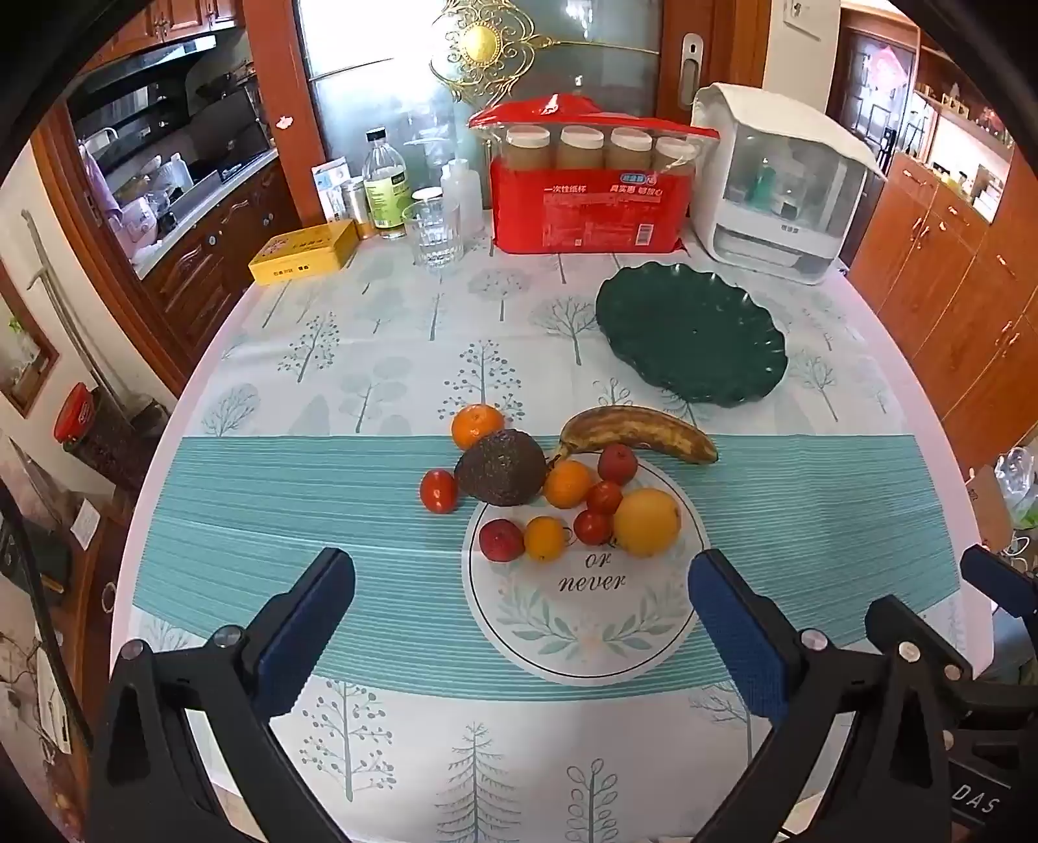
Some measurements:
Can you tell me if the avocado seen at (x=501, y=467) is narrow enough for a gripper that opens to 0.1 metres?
Yep.
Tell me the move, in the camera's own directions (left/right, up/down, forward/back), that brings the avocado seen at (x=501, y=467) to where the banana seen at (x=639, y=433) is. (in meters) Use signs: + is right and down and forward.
[0.118, -0.026, 0.041]
